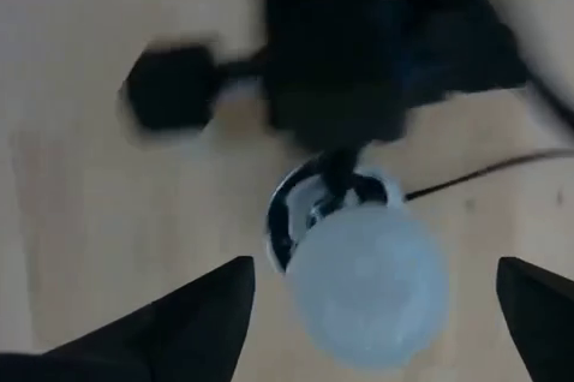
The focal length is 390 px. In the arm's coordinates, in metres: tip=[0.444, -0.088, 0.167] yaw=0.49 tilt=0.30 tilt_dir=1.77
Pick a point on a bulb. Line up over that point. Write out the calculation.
Bulb: at (366, 278)
Where the gripper would land: (360, 250)
Gap right in the picture ~ 0.002 m
Gap up in the picture ~ -0.009 m
Picture right, in the arm's axes = (cos(yaw), sin(yaw)) = (cos(0.49), sin(0.49)) = (0.882, 0.471)
Picture up, in the arm's axes = (-sin(yaw), cos(yaw)) = (-0.471, 0.882)
Move = gap right * picture right + gap up * picture up = 0.002 * (0.882, 0.471) + (-0.009) * (-0.471, 0.882) = (0.006, -0.007) m
Goal = tip + move = (0.444, -0.088) + (0.006, -0.007) = (0.450, -0.095) m
Distance to move = sqrt(0.006**2 + (-0.007)**2) = 0.009 m
Lined up to begin with (within 0.02 m)? 0.009 < 0.02, so yes
